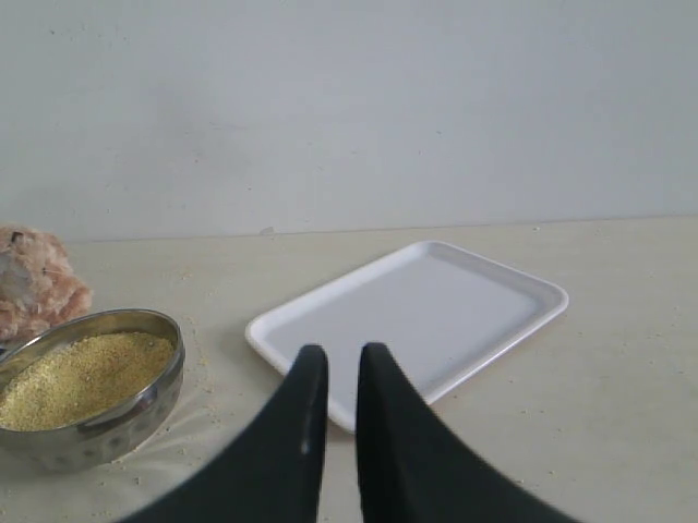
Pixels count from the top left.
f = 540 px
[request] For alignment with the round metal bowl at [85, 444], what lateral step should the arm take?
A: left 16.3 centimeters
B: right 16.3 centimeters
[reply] A
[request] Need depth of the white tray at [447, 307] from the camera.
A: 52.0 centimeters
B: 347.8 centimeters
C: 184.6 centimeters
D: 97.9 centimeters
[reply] A
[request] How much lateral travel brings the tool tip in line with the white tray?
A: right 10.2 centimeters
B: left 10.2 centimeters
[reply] A
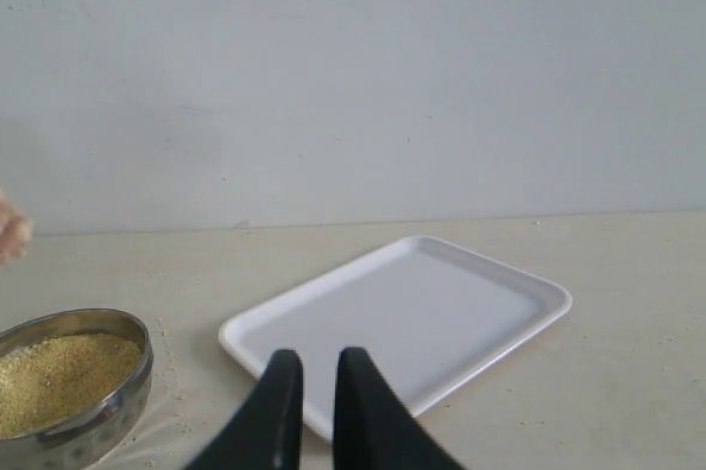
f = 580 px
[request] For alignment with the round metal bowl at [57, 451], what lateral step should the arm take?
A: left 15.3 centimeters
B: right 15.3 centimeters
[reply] A
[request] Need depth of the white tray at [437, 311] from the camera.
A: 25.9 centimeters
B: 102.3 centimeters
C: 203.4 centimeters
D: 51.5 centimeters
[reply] D
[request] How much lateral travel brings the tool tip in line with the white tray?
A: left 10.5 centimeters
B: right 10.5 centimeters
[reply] B
